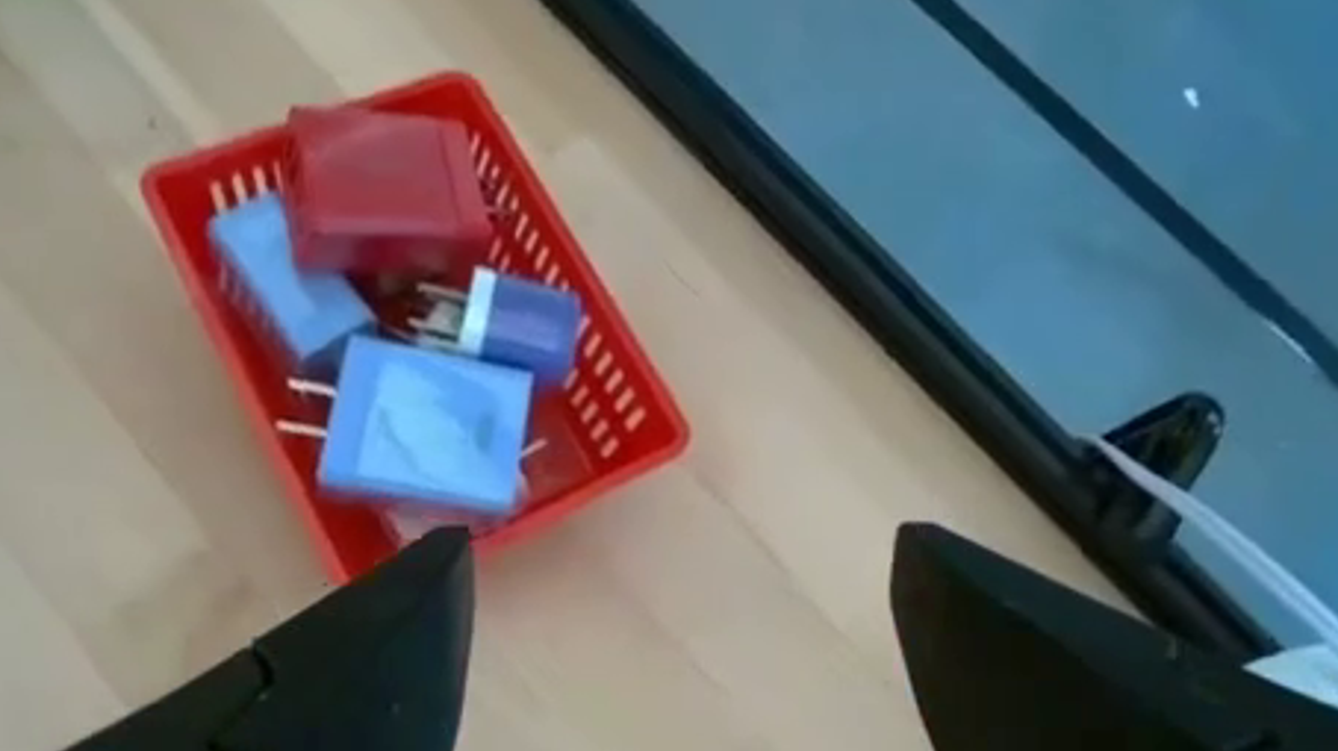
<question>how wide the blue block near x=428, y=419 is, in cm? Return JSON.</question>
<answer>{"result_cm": 5.5}</answer>
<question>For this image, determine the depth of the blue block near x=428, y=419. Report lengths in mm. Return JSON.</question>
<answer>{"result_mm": 277}</answer>
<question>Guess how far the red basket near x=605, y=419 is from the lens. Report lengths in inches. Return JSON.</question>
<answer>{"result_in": 12.8}</answer>
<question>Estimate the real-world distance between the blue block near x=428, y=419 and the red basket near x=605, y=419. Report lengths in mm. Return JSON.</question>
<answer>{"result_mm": 70}</answer>
